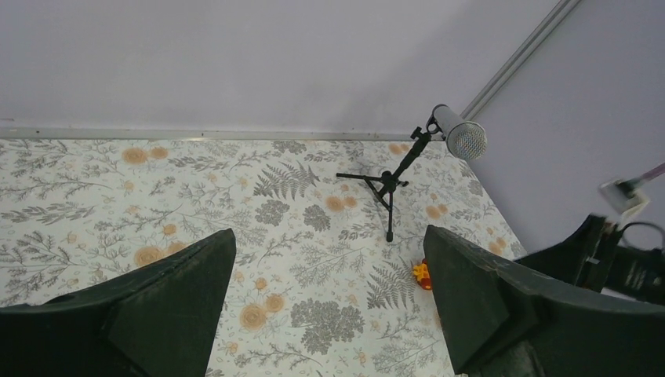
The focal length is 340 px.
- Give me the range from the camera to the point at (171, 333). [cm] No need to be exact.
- It's 9 cm away.
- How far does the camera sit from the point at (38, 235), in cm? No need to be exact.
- The point at (38, 235) sits about 47 cm away.
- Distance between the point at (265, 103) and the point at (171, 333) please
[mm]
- roughly 658 mm
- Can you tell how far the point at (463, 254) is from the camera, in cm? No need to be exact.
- Roughly 11 cm from the viewpoint.
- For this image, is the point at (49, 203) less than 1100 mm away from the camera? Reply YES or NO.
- YES.
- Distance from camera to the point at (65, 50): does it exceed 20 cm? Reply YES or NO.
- YES.
